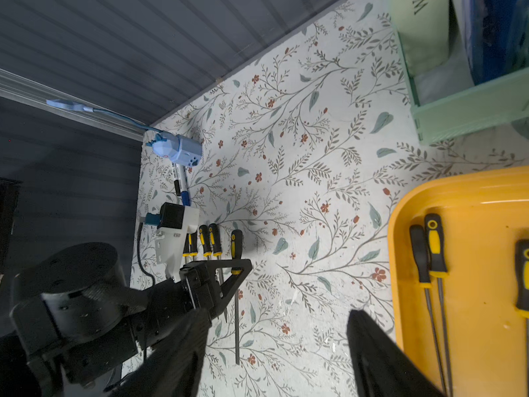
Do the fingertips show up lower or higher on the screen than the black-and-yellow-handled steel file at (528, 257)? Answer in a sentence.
The fingertips are lower in the picture.
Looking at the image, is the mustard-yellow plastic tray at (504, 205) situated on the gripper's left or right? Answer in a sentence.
To grasp the mustard-yellow plastic tray at (504, 205), the jaws have to slide right.
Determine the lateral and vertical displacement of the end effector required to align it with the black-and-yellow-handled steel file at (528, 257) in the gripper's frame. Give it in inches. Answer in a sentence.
To line the gripper up with the black-and-yellow-handled steel file at (528, 257) in its own frame, it should move 8.5 inches right and 1.8 inches down.
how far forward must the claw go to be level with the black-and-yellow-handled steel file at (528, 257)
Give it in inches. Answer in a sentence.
In the gripper's forward direction, the gap from the tips to the black-and-yellow-handled steel file at (528, 257) measures 3.6 inches.
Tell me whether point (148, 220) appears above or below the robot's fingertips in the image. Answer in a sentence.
In the image, point (148, 220) is above the robot's fingertips.
